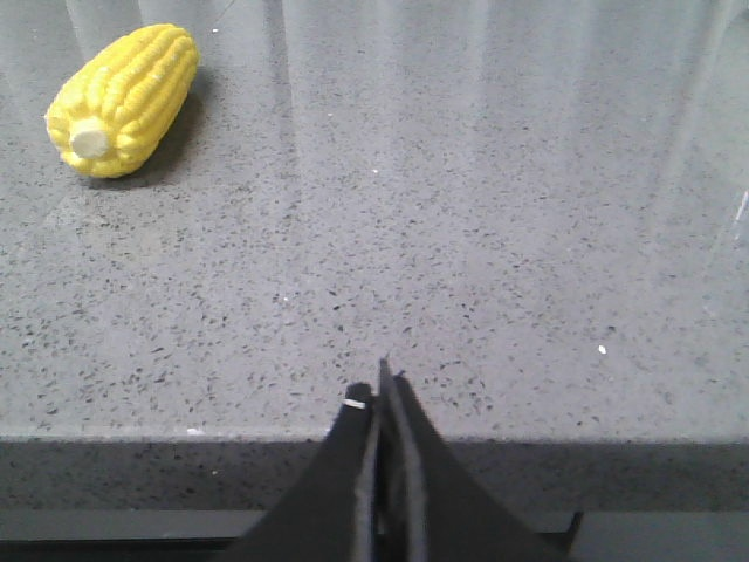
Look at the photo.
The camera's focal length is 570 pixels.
Input: Which ways, and how much each, should the gripper shift so its fingertips land on the corn?
Output: Left 118 millimetres, up 49 millimetres, forward 178 millimetres.
